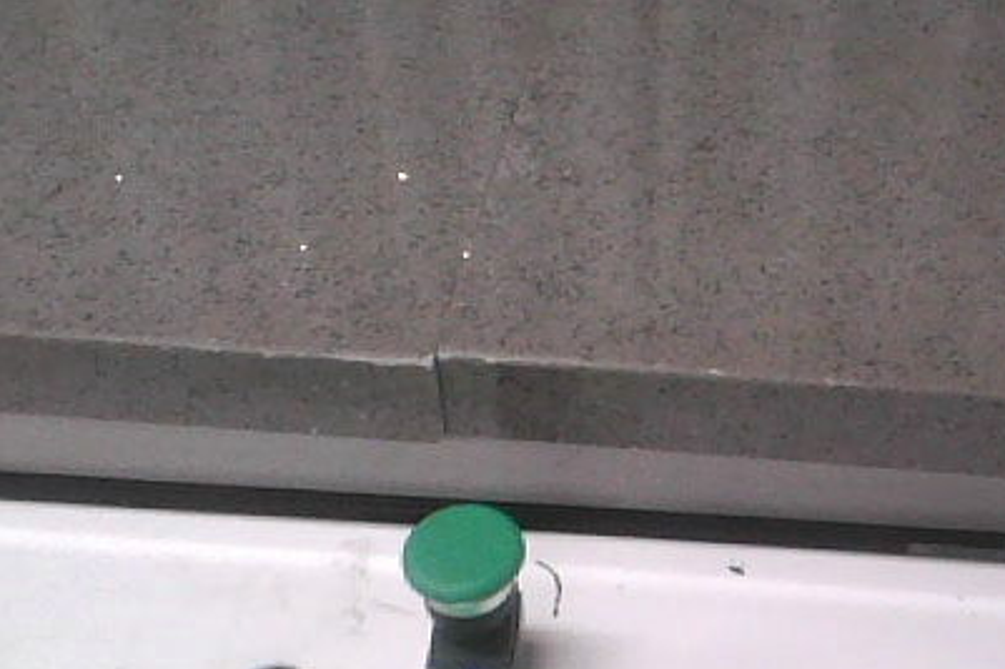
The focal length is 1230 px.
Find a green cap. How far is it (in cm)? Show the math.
Location: (467, 549)
Edges: (404, 558), (522, 558)
Size in pixels = 522 - 404 = 118 px
Actual size ≈ 3.6 cm
Distance = focal length · actual size / size in pixels = 1230 · 3.6 / 118 = 37.5 cm
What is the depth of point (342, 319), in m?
0.435
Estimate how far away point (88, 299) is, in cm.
43.9
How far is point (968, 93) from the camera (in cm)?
56.5
